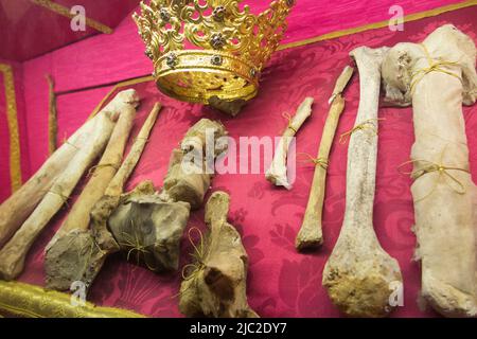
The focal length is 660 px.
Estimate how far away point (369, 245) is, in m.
0.712
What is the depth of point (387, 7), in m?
0.964
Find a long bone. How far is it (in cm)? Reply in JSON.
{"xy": [357, 235], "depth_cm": 72.3}
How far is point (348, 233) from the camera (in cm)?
73.0
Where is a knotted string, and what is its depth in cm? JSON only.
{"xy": [435, 170], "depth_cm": 73.8}
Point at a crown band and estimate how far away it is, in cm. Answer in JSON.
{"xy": [205, 76], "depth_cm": 100.9}
